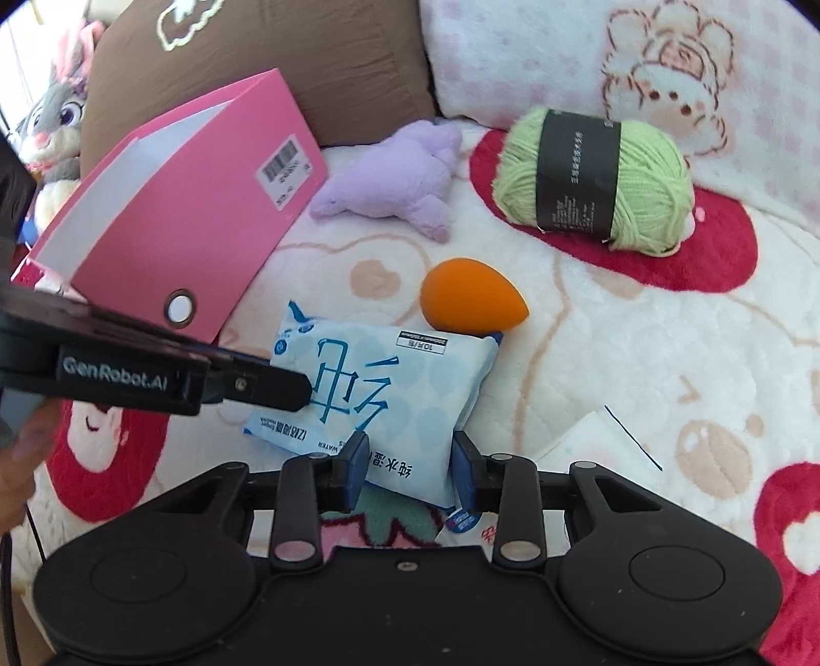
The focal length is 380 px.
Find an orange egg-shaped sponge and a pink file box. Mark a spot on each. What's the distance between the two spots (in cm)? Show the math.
Orange egg-shaped sponge: pixel (472, 303), depth ~ 15.7 cm
Pink file box: pixel (195, 215), depth ~ 19.8 cm
Difference in the image plane ~ 17.0 cm
Depth difference = 19.8 - 15.7 = 4.1 cm
Total distance = sqrt(difference in the image plane**2 + depth difference**2) = sqrt(17.0**2 + 4.1**2) = 17.5 cm
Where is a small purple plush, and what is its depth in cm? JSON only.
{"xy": [400, 179], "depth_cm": 22.4}
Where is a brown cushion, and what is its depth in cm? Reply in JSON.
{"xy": [255, 51], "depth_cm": 23.8}
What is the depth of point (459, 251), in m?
0.221
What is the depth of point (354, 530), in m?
0.160
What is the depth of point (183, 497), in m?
0.071
